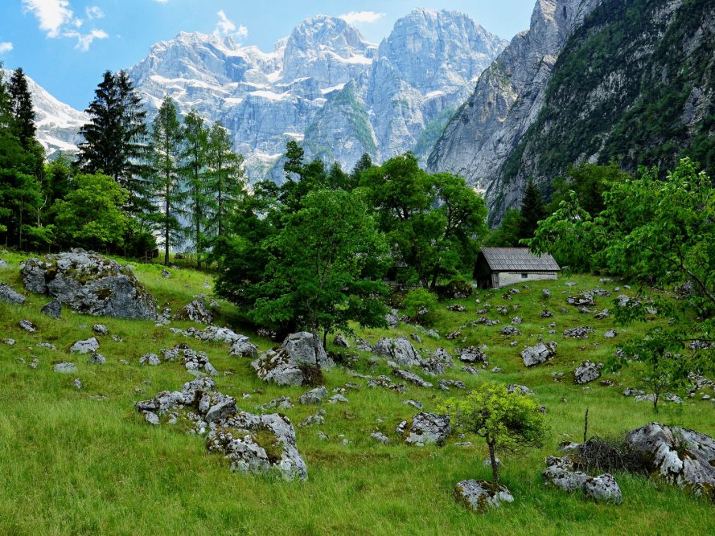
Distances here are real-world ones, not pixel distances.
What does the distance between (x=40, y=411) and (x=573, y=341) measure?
110 ft

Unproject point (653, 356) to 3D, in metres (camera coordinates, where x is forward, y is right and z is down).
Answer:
(10.10, 7.27, 2.17)

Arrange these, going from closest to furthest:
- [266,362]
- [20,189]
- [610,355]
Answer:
[266,362], [610,355], [20,189]

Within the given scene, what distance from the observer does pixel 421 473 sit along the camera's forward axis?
34.7ft

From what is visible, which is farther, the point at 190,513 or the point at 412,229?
the point at 412,229

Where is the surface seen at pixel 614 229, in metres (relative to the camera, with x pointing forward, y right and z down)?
(10.51, 6.58, -0.99)

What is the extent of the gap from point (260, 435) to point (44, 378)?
898 cm

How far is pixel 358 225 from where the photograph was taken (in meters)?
21.4

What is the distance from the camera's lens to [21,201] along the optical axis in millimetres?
37152

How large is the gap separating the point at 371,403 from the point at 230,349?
9.01m

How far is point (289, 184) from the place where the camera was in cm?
2705

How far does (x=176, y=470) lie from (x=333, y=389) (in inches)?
396

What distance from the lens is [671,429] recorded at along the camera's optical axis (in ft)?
35.6

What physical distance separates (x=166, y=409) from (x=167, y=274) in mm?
26775

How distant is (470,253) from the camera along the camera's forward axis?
53348 millimetres

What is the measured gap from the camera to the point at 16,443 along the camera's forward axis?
359 inches

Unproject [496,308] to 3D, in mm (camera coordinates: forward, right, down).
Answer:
(43161, 14597, 4215)

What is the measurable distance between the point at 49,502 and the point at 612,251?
12.3 m

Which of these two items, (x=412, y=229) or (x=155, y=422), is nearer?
(x=155, y=422)

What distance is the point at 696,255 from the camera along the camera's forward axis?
983 cm

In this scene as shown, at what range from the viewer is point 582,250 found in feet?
34.7

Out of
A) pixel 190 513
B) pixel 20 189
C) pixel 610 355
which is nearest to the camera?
pixel 190 513

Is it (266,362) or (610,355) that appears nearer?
(266,362)
